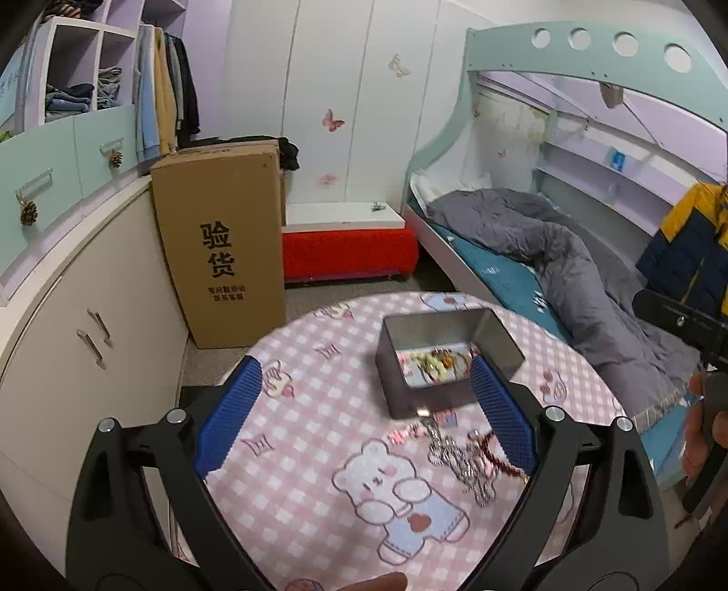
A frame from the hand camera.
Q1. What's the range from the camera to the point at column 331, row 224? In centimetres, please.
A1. around 137.9 centimetres

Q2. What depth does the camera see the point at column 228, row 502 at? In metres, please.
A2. around 0.162 metres

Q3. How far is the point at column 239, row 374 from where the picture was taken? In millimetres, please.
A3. around 92 millimetres

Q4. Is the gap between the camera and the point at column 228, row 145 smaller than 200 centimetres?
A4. yes

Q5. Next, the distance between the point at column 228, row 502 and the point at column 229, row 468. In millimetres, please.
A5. around 35 millimetres

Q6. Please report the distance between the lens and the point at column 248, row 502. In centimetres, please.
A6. around 16.8 centimetres

